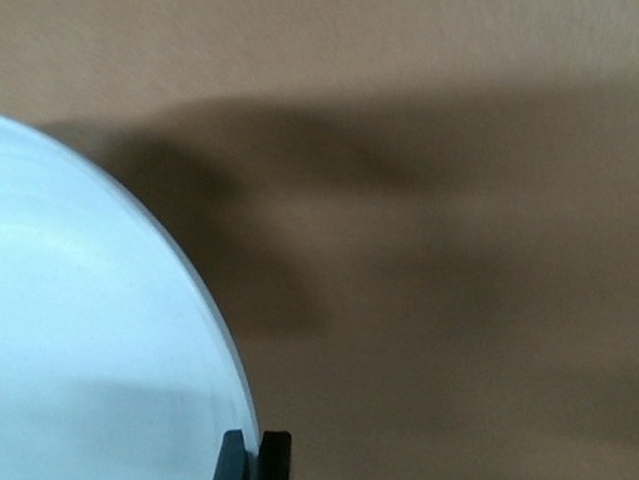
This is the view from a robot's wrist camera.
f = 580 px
- Kindly provide the distance between the surface at (144,293) and the surface at (303,348).
- roughly 6.5cm
- What is the depth value of the blue plate located at (9,341)?
- roughly 20.3cm
